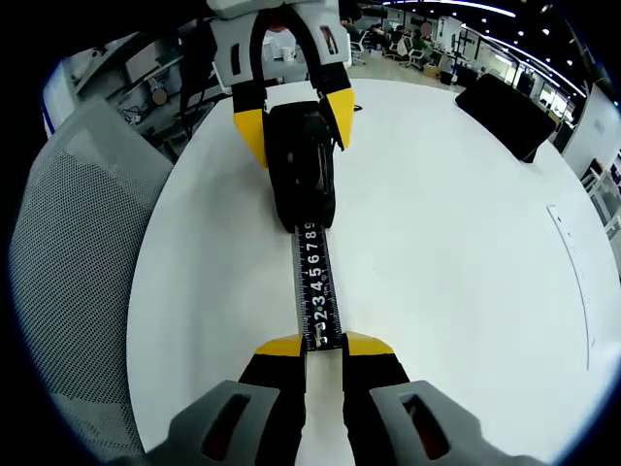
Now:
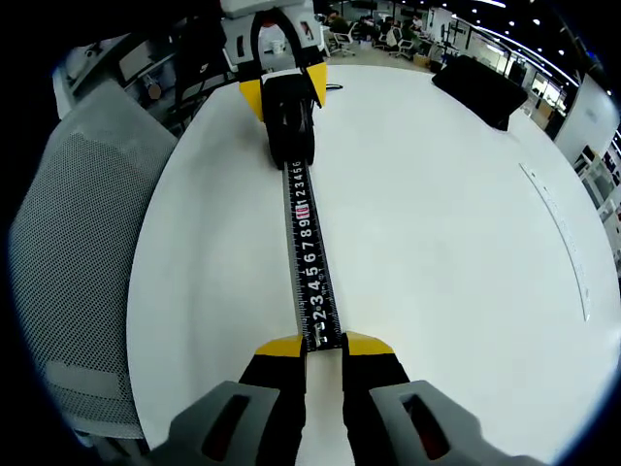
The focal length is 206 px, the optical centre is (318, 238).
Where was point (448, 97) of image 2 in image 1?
[473, 122]
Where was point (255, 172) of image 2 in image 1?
[258, 228]
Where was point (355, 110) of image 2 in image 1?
[378, 141]
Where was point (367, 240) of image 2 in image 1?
[391, 333]
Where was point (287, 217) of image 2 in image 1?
[298, 302]
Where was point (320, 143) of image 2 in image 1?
[338, 189]
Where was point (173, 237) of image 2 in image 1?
[166, 301]
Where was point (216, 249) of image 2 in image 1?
[216, 330]
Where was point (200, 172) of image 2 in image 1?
[194, 216]
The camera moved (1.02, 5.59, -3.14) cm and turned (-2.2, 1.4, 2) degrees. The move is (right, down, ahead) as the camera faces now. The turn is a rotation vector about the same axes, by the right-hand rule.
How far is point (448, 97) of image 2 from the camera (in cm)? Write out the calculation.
Match in image 1: (473, 122)
Lens distortion: too large to triangulate
Estimated depth: about 32.0 cm
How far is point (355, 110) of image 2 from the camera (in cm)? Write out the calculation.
Match in image 1: (378, 141)
Lens distortion: too large to triangulate
Estimated depth: about 26.0 cm
